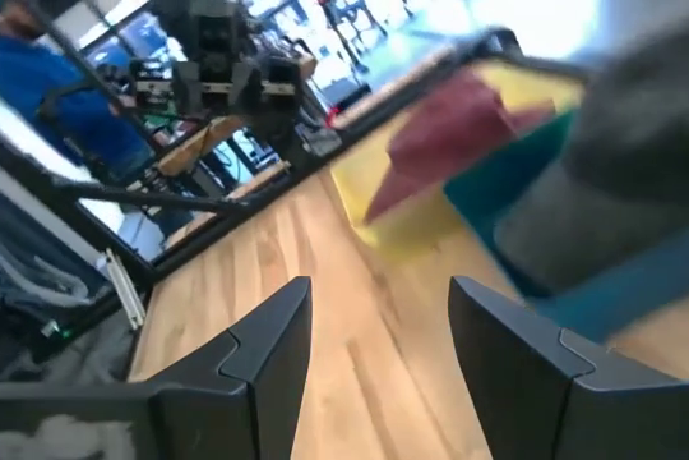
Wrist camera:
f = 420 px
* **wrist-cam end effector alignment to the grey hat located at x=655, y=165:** right: 7.4 in, up: 0.1 in
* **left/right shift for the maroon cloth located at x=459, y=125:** right: 3.9 in
